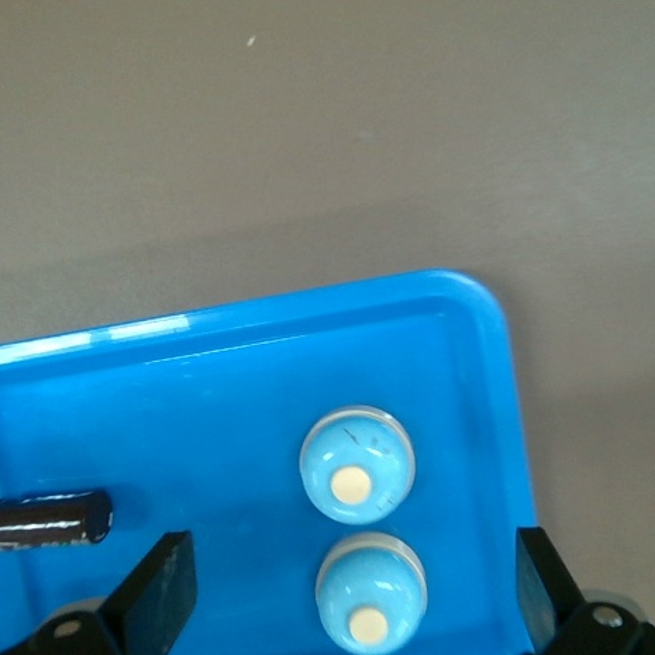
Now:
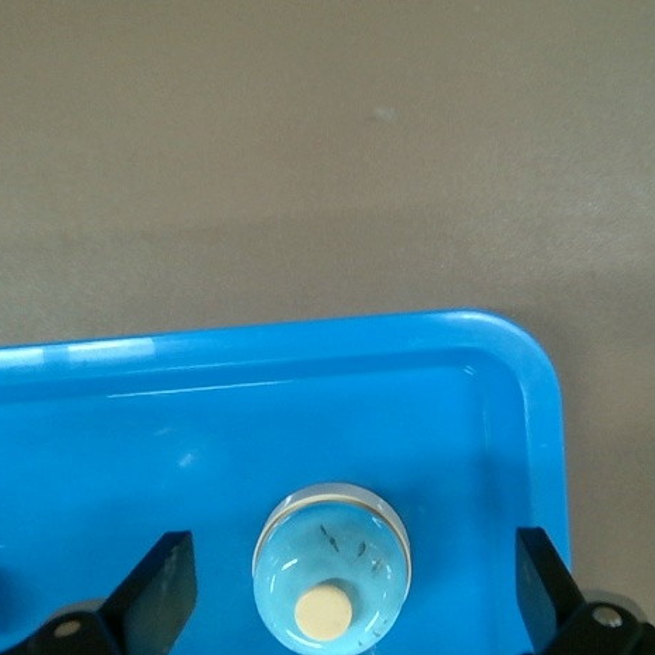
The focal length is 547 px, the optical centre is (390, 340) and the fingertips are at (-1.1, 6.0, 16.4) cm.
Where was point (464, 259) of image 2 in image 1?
[433, 235]
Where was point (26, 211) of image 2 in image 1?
[119, 229]
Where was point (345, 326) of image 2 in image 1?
[349, 288]
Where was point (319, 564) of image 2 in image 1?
[346, 453]
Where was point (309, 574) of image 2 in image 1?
[339, 461]
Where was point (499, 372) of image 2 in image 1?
[463, 316]
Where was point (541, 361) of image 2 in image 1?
[491, 303]
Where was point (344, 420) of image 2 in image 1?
[355, 359]
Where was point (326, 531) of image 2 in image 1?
[349, 432]
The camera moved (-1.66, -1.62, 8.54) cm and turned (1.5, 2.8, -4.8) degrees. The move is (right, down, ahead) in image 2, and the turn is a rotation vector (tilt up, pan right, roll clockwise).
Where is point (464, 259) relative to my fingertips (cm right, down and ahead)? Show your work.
Match in image 1: (433, 235)
Lens distortion: small
Without the rotation = (433, 235) rotated by (-1.5, -2.8, 4.8) degrees = (414, 253)
Shift in x = 414 − 464 = -50 px
Pixels from centre = 414 − 390 = 24 px
Depth = (focal length × move right − pixels from centre × move ahead) / shift = (547 × (-1.66) − 24 × 8.54) / (-50) = (-908.02 − 204.96) / (-50) = -1112.98 / (-50) = 22.3 cm
Right of the camera = (x − centre x) × depth / focal length = (464 − 390) × 22.3 / 547 = 3.0 cm
Down from the camera = (y − centre y) × depth / focal length = (259 − 340) × 22.3 / 547 = -3.3 cm
Offset = (right, down, depth) − fingertips = (3.0, -3.3, 22.3) − (-1.1, 6.0, 16.4) = (4.1, -9.3, 5.9) cm
If I closed now, would that point be between the fingertips? no
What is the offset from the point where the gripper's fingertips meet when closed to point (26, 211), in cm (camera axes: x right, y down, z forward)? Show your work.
Match in image 1: (119, 229)
Lens distortion: small
Without the rotation = (119, 229) rotated by (-1.5, -2.8, 4.8) degrees = (96, 217)
Shift in x = 96 − 26 = 70 px
Pixels from centre = 96 − 390 = -294 px
Depth = (focal length × move right − pixels from centre × move ahead) / shift = (547 × (-1.66) − (-294) × 8.54) / 70 = (-908.02 − (-2510.76)) / 70 = 1602.74 / 70 = 22.9 cm
Right of the camera ≈ -15.5 cm
Down from the camera ≈ -5.4 cm
Offset = (right, down, depth) − fingertips = (-15.5, -5.4, 22.9) − (-1.1, 6.0, 16.4) = (-14.4, -11.4, 6.5) cm
If I closed now, would that point be between the fingertips? no
